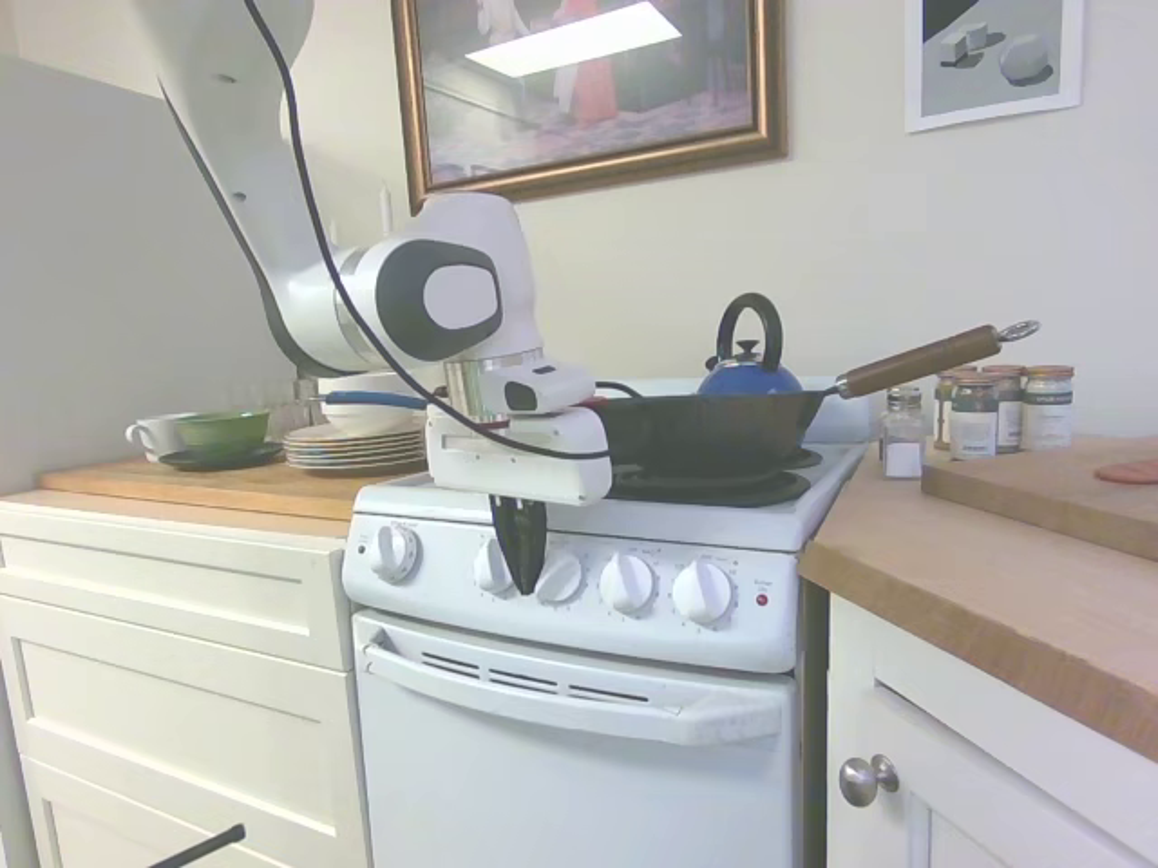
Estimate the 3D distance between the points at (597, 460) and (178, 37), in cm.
38.3
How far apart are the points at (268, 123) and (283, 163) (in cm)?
3.0
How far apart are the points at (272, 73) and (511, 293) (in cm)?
21.6
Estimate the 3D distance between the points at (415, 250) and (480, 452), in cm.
20.2
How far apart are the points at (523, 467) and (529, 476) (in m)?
0.009
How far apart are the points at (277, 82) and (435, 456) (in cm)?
33.0
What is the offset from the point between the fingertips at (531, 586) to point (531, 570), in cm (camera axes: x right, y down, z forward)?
0.1, -1.8, -1.8
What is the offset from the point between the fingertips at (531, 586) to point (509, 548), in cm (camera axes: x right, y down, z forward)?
-1.9, -3.7, -1.1
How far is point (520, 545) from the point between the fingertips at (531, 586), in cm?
4.8
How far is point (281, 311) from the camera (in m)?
0.545
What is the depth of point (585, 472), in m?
0.559
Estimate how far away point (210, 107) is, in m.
0.455
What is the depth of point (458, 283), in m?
0.507
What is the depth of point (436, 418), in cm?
65.8
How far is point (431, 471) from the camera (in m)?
0.684
